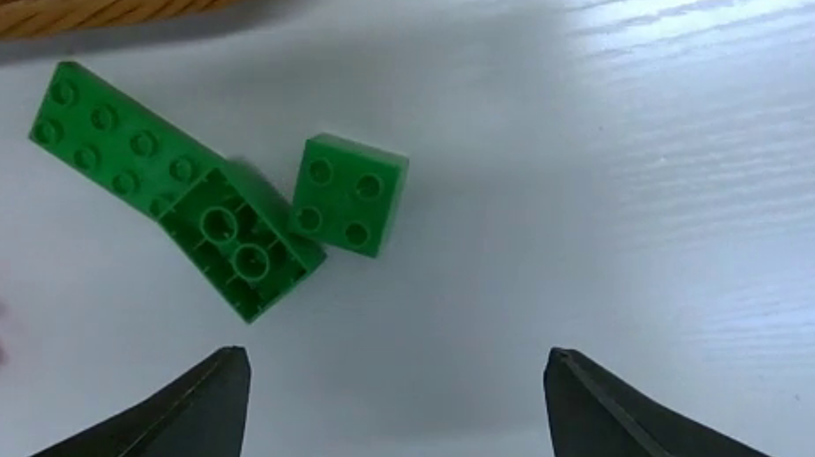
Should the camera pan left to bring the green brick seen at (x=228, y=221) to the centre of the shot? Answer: Yes
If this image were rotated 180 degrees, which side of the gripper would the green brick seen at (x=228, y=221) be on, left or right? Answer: Right
